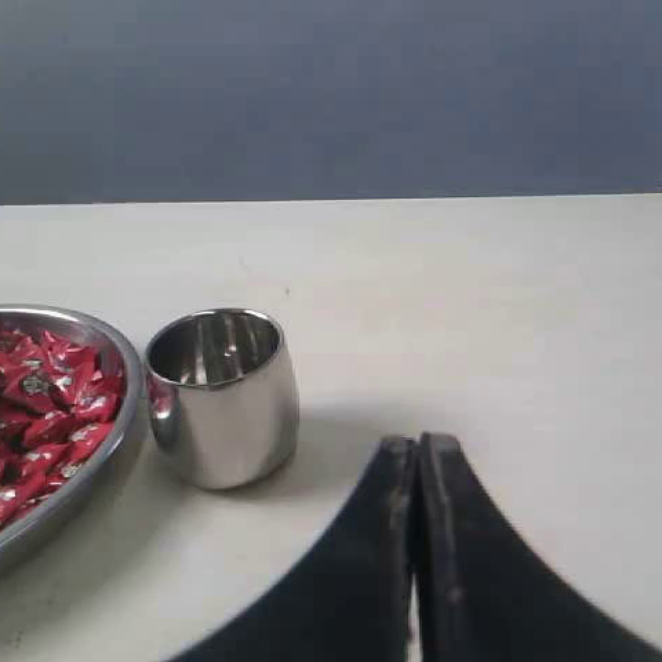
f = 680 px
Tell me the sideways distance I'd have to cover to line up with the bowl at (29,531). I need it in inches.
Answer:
6.4 inches left
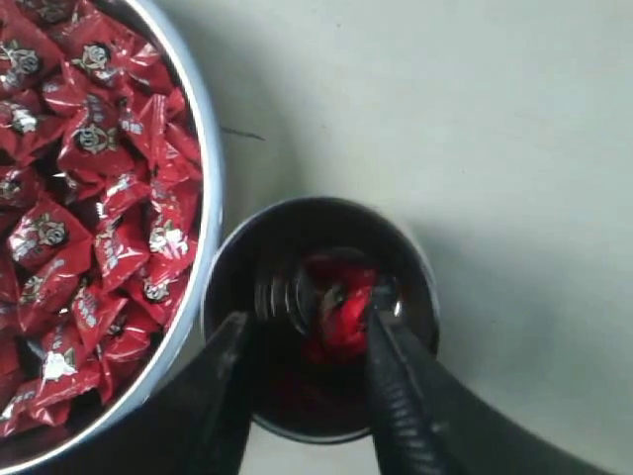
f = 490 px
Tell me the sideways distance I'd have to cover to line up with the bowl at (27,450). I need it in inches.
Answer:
4.5 inches left
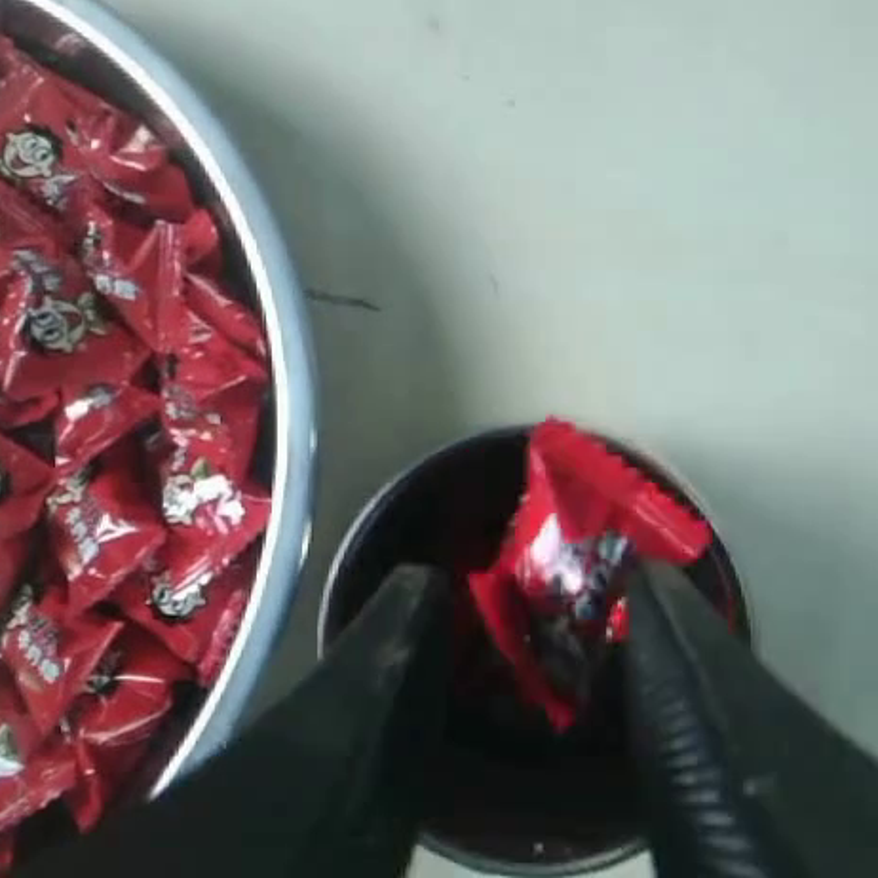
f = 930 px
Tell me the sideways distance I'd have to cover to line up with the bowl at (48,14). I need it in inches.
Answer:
4.0 inches left
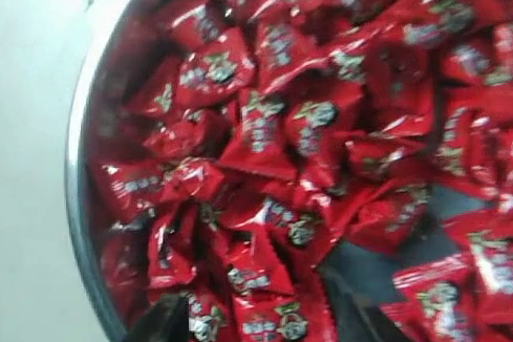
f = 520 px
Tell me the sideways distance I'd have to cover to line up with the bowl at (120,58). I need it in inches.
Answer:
2.4 inches left
